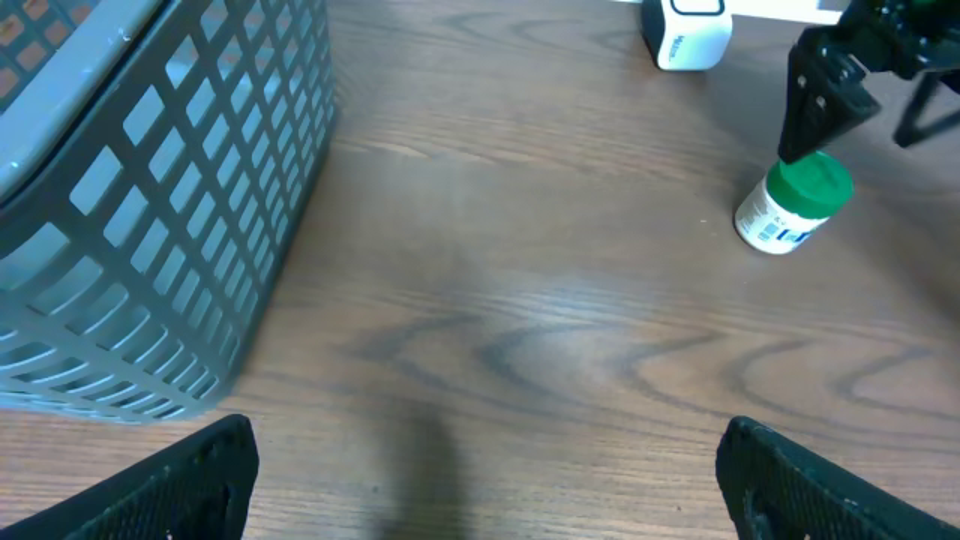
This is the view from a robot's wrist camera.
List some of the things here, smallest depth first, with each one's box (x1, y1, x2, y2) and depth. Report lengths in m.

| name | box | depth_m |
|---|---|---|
| gray plastic basket | [0, 0, 334, 423] | 0.219 |
| white bottle green lid | [766, 152, 854, 219] | 0.424 |

